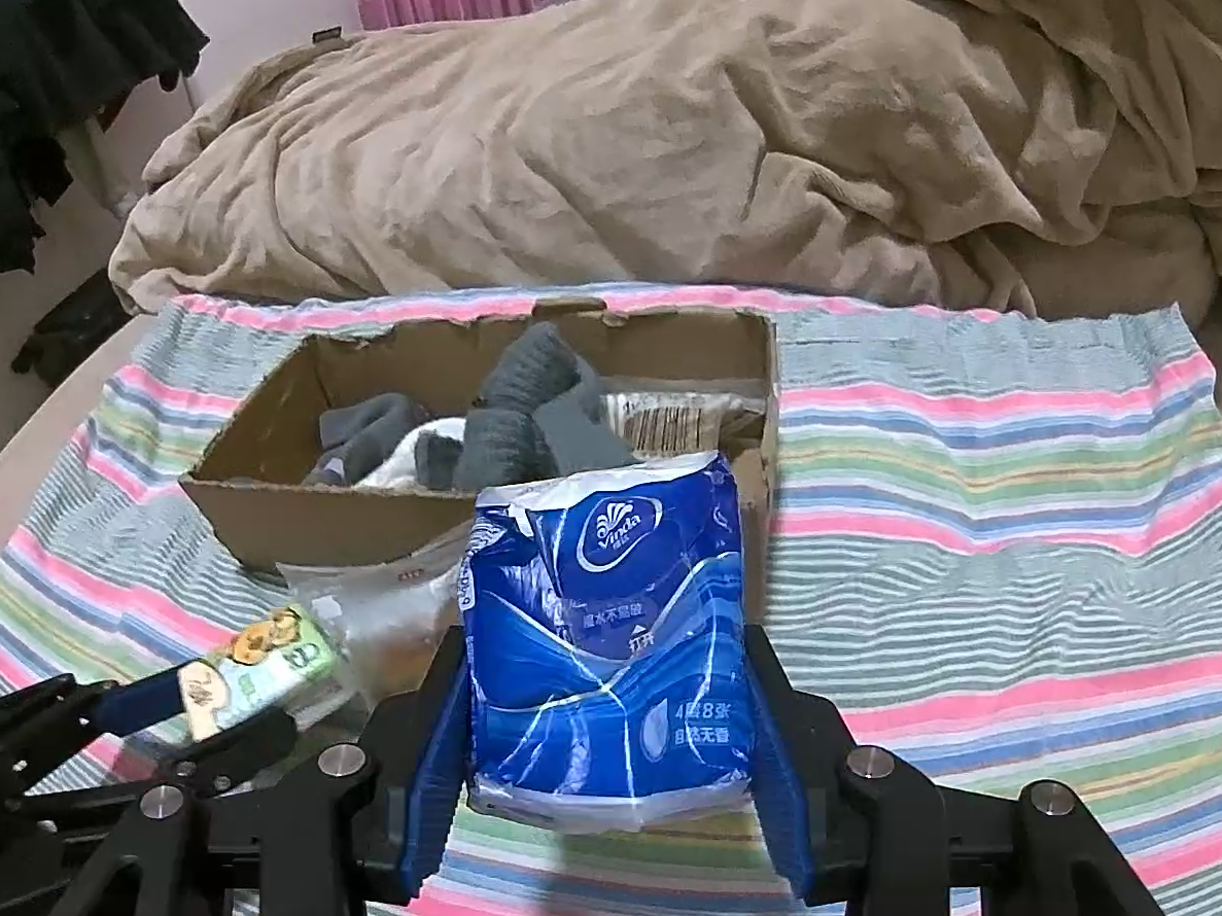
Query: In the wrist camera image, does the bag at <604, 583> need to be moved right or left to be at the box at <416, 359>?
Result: Left
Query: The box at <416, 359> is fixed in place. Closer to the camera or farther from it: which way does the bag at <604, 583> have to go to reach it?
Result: Farther
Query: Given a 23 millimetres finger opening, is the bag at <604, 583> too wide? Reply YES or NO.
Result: YES
